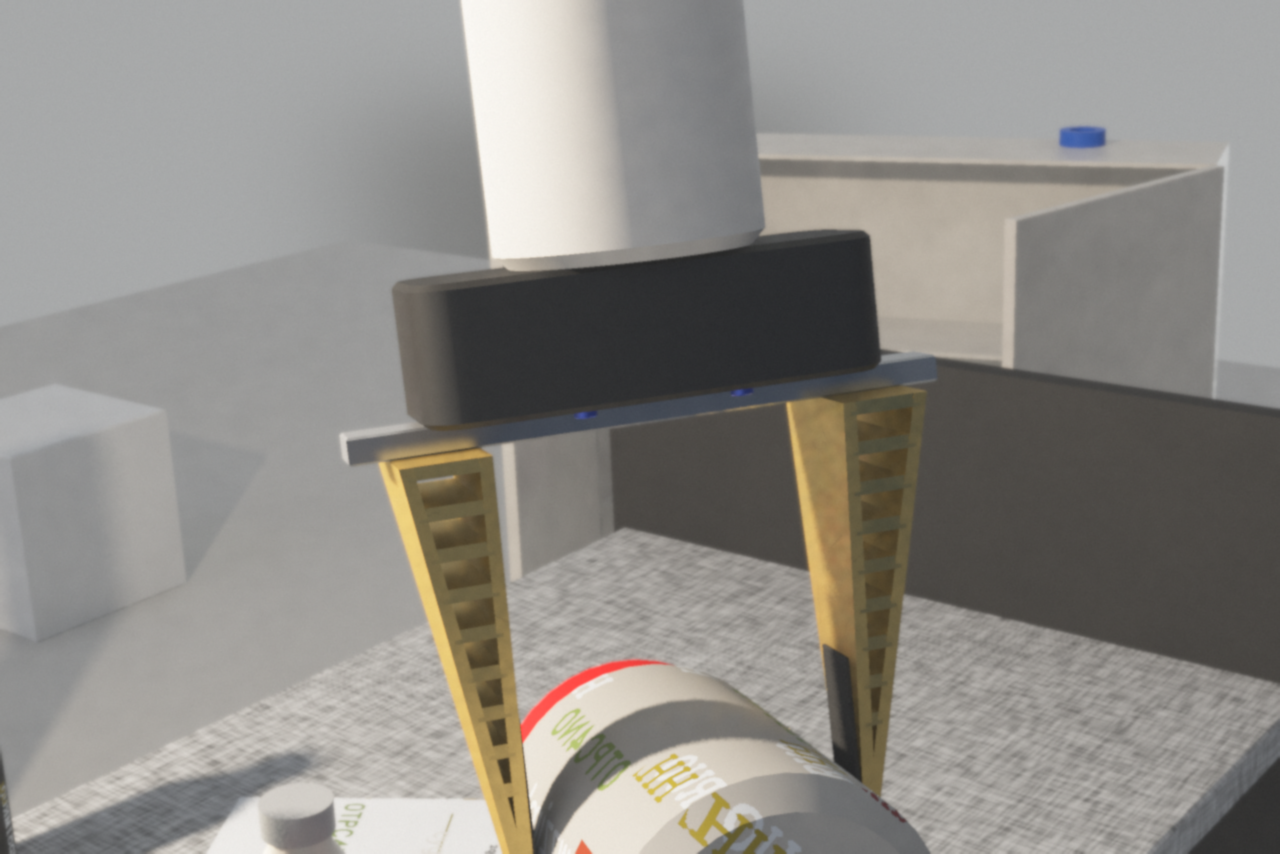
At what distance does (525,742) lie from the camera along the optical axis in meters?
0.45

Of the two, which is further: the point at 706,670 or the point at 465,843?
the point at 706,670

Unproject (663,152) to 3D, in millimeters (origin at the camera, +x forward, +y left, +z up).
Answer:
(371, -5, 54)

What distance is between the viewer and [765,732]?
0.40 meters

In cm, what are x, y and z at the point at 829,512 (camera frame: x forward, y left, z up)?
(41.6, -4.2, -1.9)

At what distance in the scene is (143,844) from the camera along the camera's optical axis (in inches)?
43.01

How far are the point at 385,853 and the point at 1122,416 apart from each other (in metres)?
0.56

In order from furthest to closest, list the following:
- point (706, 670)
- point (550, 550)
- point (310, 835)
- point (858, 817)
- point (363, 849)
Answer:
point (550, 550) > point (706, 670) > point (363, 849) > point (310, 835) > point (858, 817)

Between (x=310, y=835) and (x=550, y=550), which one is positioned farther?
(x=550, y=550)

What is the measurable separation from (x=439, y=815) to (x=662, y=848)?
77.6 centimetres

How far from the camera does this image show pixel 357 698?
1.27 meters

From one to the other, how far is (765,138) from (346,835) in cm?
159.9

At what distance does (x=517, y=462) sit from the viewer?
2.22m

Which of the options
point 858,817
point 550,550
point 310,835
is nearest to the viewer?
point 858,817

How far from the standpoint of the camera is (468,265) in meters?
6.53

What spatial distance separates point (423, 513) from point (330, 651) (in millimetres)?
3112

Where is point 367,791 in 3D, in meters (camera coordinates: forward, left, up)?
(1.143, 0.165, -0.221)

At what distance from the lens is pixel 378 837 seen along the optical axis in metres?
1.09

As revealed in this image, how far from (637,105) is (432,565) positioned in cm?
10.1

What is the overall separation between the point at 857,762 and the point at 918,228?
2.16m

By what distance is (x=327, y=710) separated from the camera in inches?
49.35

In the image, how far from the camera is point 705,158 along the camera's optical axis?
14.78 inches
